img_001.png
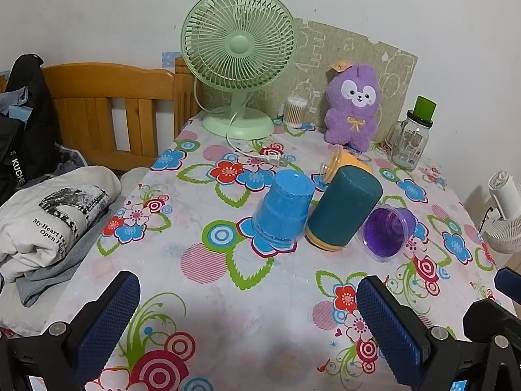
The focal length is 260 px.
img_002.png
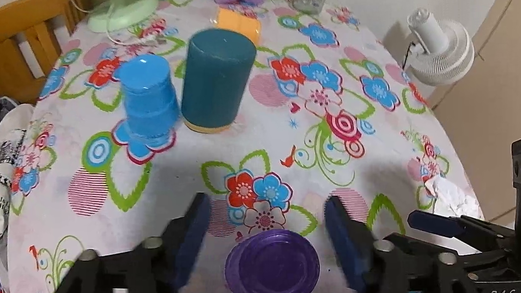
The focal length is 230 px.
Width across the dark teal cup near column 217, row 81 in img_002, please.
around 6.0 centimeters
